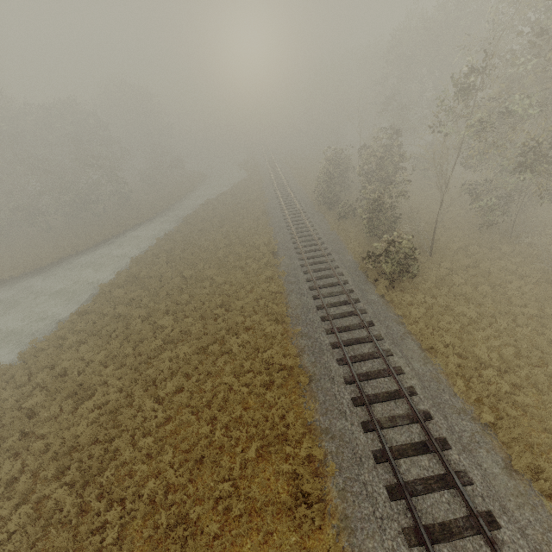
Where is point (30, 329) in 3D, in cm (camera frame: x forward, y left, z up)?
(1978, 1759, -380)

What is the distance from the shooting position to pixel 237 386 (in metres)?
12.1

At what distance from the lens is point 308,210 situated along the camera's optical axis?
2992 centimetres

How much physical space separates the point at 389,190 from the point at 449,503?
17665mm

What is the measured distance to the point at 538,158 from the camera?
1337 cm

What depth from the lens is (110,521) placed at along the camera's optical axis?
895cm

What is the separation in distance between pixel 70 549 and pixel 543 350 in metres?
19.0

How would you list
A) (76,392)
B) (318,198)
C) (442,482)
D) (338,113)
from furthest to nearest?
(338,113), (318,198), (76,392), (442,482)

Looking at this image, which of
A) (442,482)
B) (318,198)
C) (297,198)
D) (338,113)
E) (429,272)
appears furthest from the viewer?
(338,113)

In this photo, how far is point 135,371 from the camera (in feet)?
47.6

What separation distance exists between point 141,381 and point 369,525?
35.8 feet

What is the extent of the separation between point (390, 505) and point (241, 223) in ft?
87.3

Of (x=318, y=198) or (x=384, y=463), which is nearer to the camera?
(x=384, y=463)

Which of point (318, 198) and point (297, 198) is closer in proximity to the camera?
point (318, 198)

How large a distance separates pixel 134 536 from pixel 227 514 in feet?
9.70

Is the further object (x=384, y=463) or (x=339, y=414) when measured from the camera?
(x=339, y=414)

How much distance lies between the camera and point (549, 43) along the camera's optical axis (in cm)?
1259

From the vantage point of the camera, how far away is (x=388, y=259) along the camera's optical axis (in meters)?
16.1

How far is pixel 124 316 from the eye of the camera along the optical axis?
60.7ft
